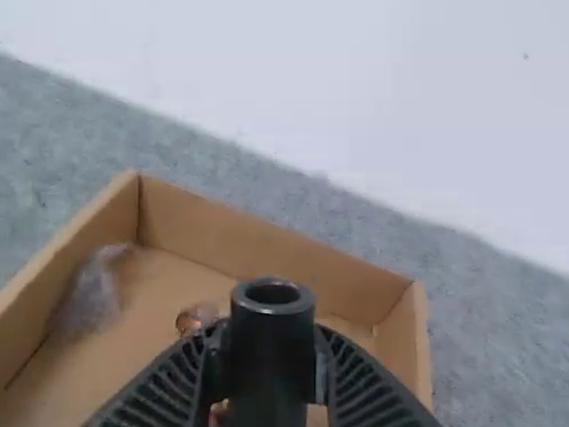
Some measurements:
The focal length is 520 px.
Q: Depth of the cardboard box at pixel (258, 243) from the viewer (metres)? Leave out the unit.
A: 0.306
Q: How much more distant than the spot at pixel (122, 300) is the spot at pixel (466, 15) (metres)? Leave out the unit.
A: 0.091
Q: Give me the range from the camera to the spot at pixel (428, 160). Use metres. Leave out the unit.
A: 0.442
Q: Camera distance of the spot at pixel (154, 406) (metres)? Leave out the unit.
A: 0.091
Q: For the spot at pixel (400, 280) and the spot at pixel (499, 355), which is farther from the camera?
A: spot at pixel (499, 355)
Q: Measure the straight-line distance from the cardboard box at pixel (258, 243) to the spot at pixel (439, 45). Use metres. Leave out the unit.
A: 0.209
